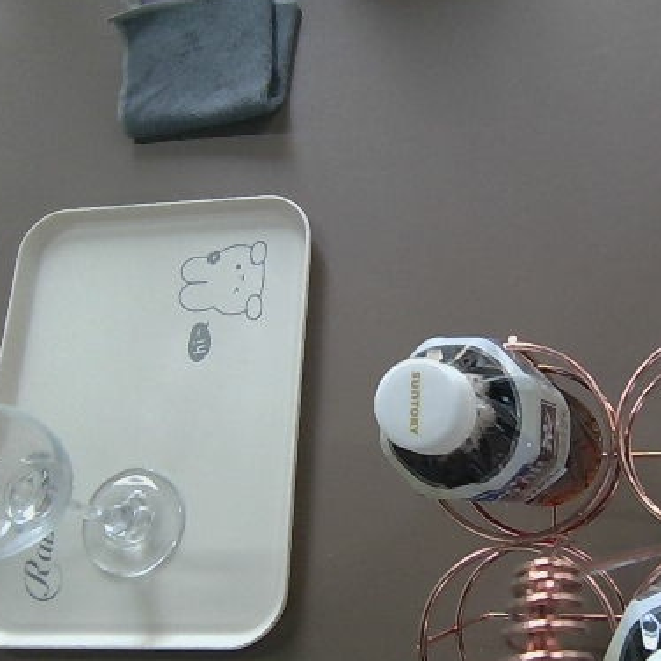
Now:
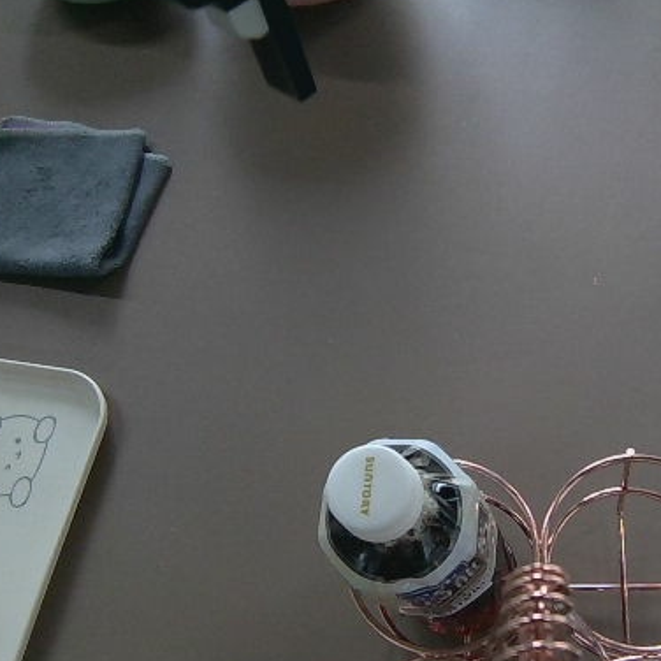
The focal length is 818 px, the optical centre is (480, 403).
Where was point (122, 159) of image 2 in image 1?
[257, 7]
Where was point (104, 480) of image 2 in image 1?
[322, 283]
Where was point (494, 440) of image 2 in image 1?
[655, 180]
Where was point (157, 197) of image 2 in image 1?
[295, 37]
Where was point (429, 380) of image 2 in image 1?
[584, 141]
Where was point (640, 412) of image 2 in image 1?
out of view
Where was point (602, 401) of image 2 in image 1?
out of view
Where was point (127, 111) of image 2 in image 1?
out of view
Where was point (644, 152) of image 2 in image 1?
out of view
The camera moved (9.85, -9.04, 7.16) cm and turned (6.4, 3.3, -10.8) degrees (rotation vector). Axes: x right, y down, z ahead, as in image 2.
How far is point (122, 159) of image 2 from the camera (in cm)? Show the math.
Same point in image 1: (257, 7)
Lens distortion: small
Without the rotation = (257, 7) rotated by (-6.4, -3.3, 10.8) degrees = (286, 72)
Shift in x = 286 − 122 = 164 px
Pixels from centre = 286 − 480 = -194 px
Depth = (focal length × move right − pixels from centre × move ahead) / shift = (818 × 9.85 − (-194) × 7.16) / 164 = (8057.3 − (-1389.04)) / 164 = 9446.34 / 164 = 57.6 cm
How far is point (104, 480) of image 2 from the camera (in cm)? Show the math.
Same point in image 1: (322, 283)
Lens distortion: small
Without the rotation = (322, 283) rotated by (-6.4, -3.3, 10.8) degrees = (292, 342)
Shift in x = 292 − 104 = 188 px
Pixels from centre = 292 − 480 = -188 px
Depth = (focal length × move right − pixels from centre × move ahead) / shift = (818 × 9.85 − (-188) × 7.16) / 188 = (8057.3 − (-1346.08)) / 188 = 9403.38 / 188 = 50.0 cm
